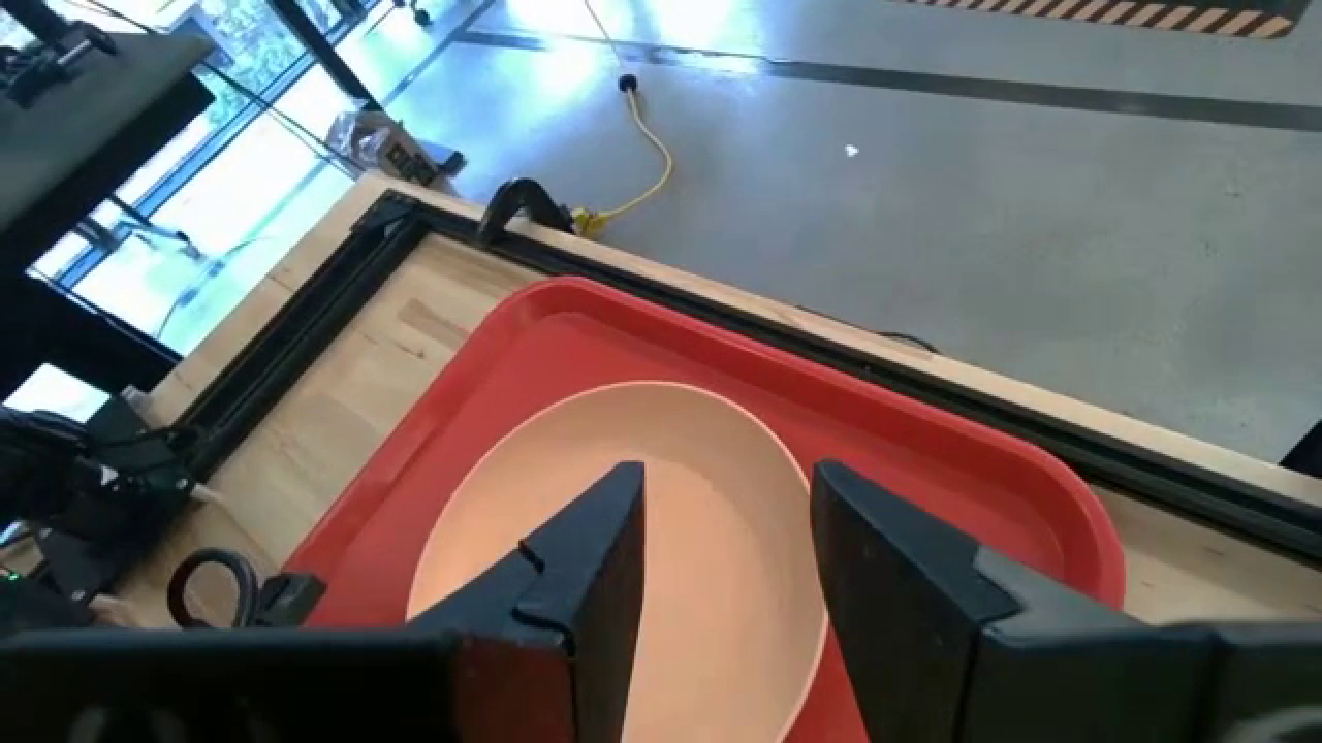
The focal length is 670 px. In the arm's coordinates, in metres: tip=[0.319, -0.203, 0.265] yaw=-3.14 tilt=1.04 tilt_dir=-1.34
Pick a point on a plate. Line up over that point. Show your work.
Plate: pixel (707, 517)
Spot straight below the gripper: (903, 736)
Offset right in the image ≈ -0.090 m
Offset up in the image ≈ 0.121 m
Image right, in the arm's axes = (cos(yaw), sin(yaw)) = (cos(-3.14), sin(-3.14)) = (-1.000, -0.002)
Image up, in the arm's axes = (-sin(yaw), cos(yaw)) = (0.002, -1.000)
Move = offset right × image right + offset up × image up = -0.090 × (-1.000, -0.002) + 0.121 × (0.002, -1.000) = (0.090, -0.121) m
Goal = tip + move = (0.319, -0.203) + (0.090, -0.121) = (0.409, -0.324) m
Distance to move = √(0.090² + (-0.121)²) = 0.151 m
Already lined up (within 0.02 m)? 0.151 ≥ 0.02, so no
